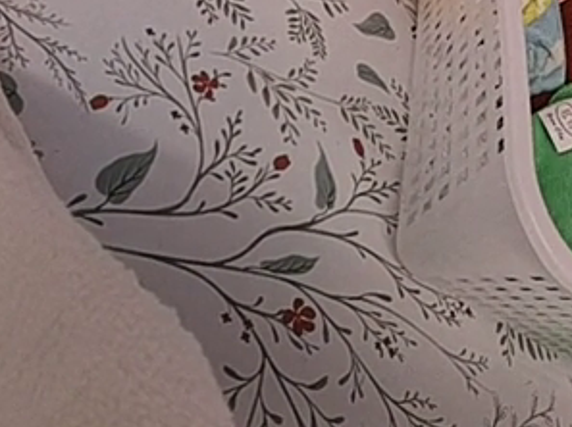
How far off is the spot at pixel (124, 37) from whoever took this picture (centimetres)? Approximately 25.9 centimetres.
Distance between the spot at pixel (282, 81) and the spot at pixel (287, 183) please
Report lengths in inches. roughly 2.1 inches
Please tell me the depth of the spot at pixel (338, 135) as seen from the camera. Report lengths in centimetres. The depth is 31.3 centimetres.
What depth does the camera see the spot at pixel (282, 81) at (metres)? I'd say 0.303 metres.
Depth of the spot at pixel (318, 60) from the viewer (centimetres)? Close to 32.3 centimetres.
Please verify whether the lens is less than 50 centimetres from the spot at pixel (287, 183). Yep
